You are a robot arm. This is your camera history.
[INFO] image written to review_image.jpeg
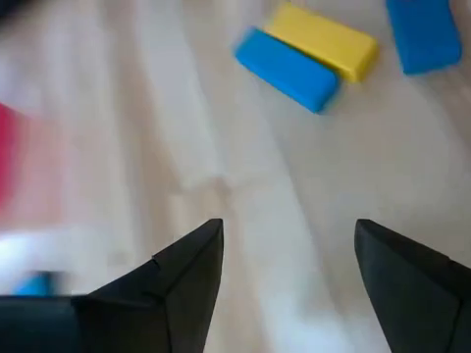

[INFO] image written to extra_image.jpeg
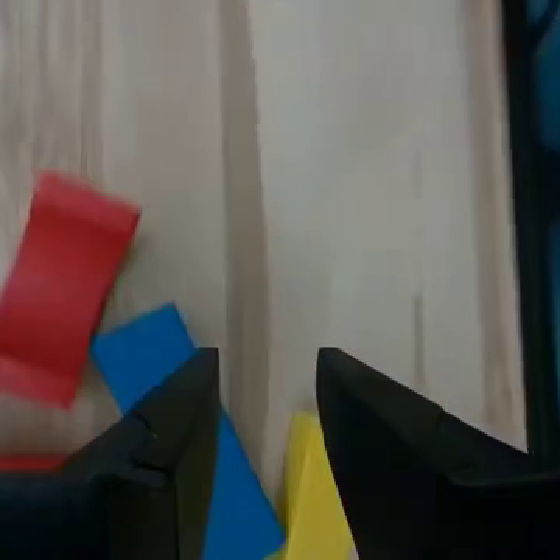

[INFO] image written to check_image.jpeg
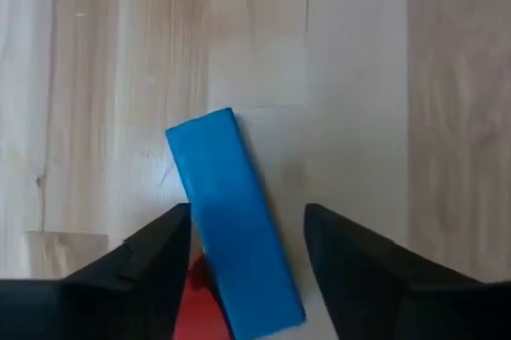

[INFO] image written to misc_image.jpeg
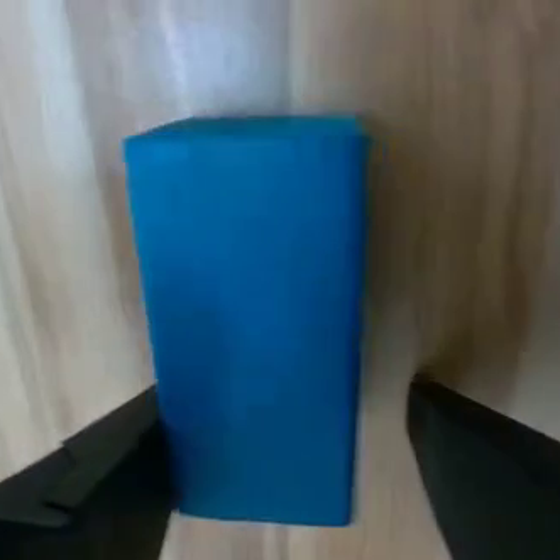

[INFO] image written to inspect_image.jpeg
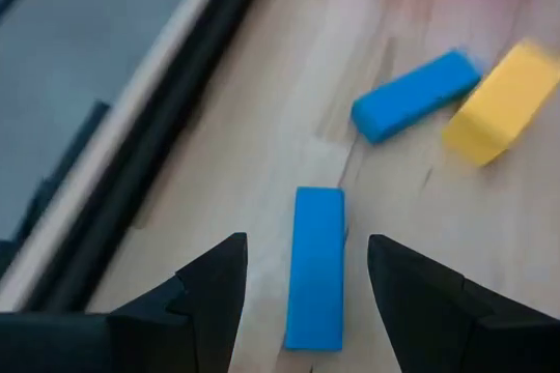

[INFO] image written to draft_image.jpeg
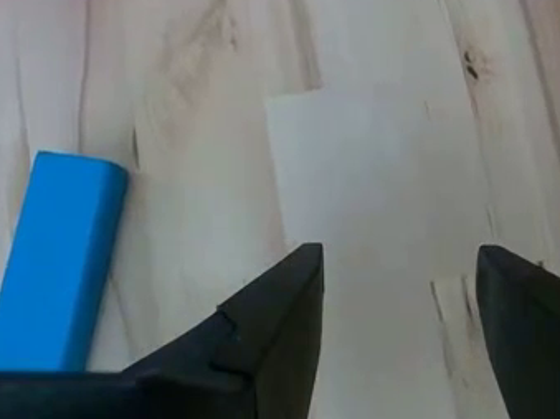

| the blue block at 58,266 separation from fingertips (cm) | 10.8 |
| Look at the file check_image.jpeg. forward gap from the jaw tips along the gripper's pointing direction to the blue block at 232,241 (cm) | 0.9 |
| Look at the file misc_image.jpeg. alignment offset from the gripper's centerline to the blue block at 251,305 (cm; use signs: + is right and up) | [-1.0, 3.1] |
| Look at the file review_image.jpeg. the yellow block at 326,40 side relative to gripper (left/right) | right |
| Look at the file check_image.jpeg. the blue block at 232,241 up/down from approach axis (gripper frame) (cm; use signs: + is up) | -1.4 |
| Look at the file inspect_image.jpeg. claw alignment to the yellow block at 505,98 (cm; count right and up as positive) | [10.6, 4.1] |
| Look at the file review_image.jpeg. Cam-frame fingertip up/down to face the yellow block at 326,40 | up |
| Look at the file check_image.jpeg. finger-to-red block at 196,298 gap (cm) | 4.5 |
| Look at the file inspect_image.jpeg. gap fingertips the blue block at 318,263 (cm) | 5.1 |
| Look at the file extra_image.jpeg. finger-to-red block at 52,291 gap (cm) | 7.9 |
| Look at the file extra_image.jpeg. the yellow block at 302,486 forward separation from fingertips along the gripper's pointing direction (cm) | 5.1 |
